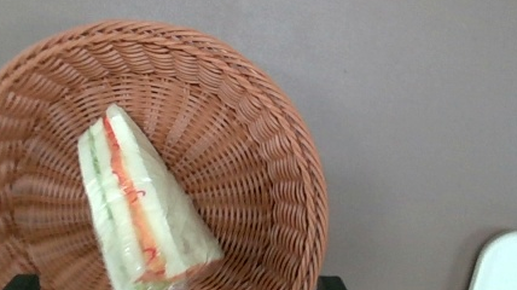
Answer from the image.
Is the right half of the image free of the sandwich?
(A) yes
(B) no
A
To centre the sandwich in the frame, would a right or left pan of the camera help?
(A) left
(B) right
A
